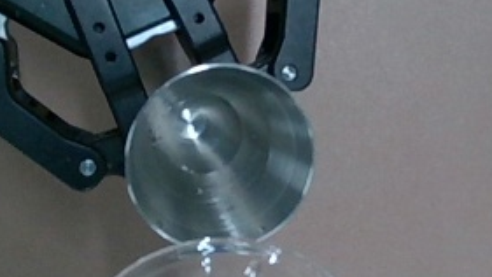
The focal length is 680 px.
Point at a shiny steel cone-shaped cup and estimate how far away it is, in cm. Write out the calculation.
Location: (223, 137)
Edges: (126, 153), (312, 153)
Size in the image = 312 - 126 = 186 px
Physical size ~ 4.0 cm
Depth = focal length * physical size / size in the image = 680 * 4.0 / 186 = 14.6 cm
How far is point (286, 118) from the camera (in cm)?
14.9
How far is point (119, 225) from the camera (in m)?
0.31
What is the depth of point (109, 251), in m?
0.32
